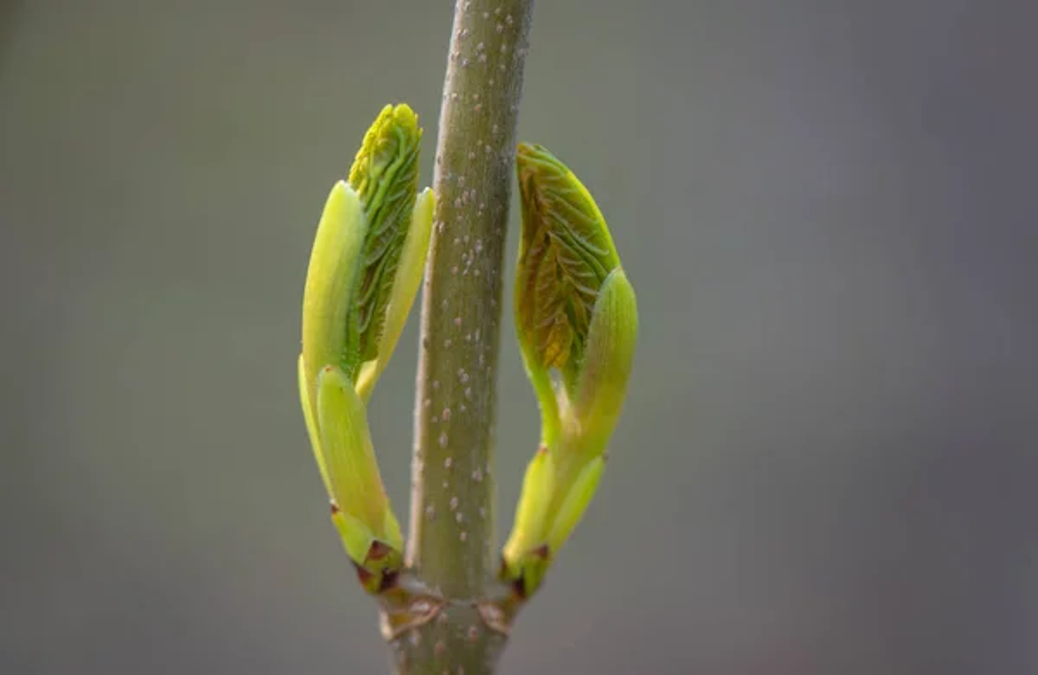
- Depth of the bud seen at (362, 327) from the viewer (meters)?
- 0.130 meters
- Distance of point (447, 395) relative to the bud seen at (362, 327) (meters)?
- 0.009 meters
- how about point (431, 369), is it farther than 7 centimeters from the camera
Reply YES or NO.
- YES
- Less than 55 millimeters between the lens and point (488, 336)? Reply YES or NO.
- NO
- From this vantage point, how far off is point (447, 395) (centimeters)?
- 12.9 centimeters
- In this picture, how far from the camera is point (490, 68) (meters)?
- 0.125 meters
